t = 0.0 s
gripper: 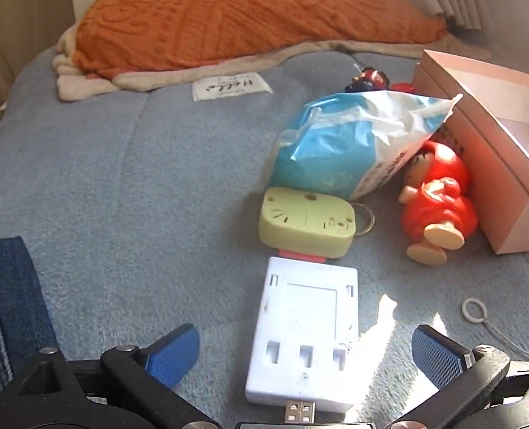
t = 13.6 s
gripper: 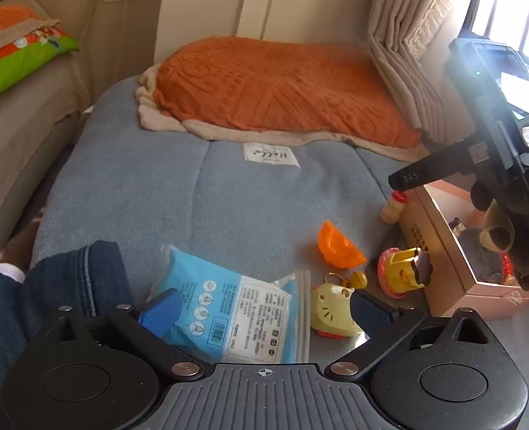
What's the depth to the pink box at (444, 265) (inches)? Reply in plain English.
Approximately 9.1 inches.
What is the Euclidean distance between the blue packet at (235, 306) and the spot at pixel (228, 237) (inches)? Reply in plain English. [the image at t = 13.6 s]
Close to 4.2 inches.
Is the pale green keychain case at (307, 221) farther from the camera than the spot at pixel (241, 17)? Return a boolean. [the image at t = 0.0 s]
false
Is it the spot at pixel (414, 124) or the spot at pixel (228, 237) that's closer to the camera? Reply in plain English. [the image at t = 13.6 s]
the spot at pixel (228, 237)
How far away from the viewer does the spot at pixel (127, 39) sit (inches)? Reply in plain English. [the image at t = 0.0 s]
Depth: 16.0 inches.
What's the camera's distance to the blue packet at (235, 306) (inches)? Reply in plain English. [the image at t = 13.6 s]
The depth is 6.3 inches.
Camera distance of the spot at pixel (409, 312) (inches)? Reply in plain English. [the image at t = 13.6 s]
3.4 inches or so.
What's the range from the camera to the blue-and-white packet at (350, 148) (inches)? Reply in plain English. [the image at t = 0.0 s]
The blue-and-white packet at (350, 148) sits about 7.6 inches away.
